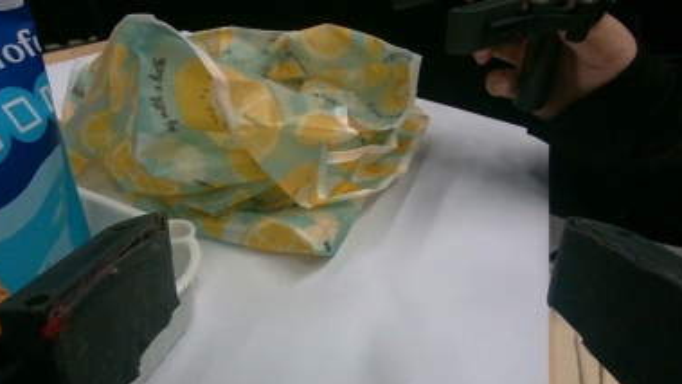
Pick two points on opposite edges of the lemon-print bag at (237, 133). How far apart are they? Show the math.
Physical size ≈ 24.9 cm
Opposite edges: (66, 121), (416, 146)
Apparent size = √((416 − 66)² + (146 − 121)²) = 351 px
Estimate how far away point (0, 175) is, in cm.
11.2
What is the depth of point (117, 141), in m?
0.212
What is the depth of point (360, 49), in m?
0.343
